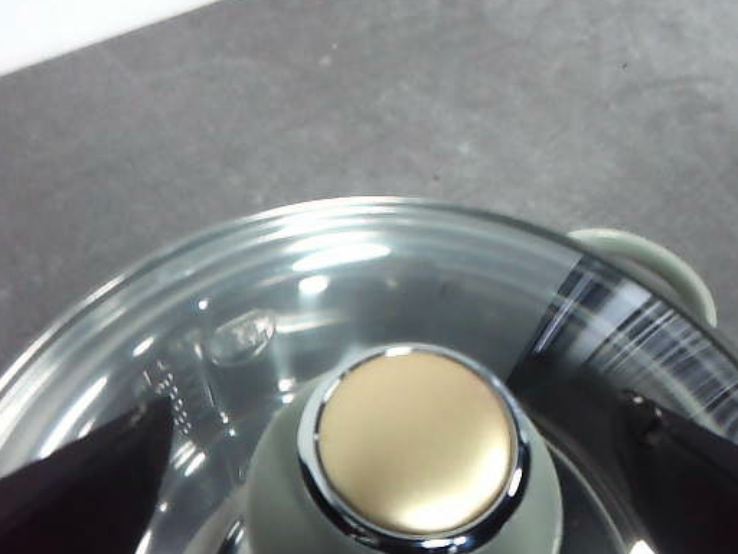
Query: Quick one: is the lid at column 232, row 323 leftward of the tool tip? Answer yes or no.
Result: Yes.
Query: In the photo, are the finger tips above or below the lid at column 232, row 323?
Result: Below.
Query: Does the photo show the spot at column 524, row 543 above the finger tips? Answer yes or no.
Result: No.
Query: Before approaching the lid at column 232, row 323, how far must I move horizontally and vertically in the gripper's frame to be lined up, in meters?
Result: left 0.058, down 0.024
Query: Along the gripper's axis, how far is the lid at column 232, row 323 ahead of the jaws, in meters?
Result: 0.098
